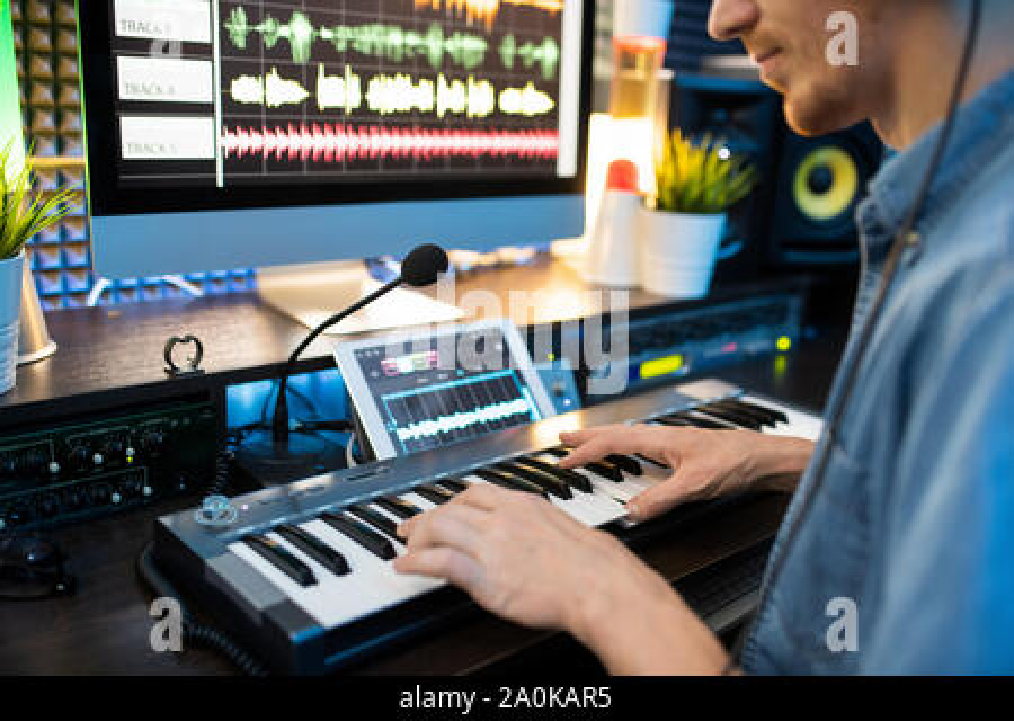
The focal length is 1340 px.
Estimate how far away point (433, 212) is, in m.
1.654
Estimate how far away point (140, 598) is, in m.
1.190
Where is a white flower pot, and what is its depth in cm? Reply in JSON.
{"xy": [679, 251], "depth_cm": 182.3}
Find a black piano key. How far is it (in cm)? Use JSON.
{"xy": [557, 474], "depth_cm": 131.9}
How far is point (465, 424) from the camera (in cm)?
145.1
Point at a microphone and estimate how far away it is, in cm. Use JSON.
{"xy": [408, 276], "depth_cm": 142.2}
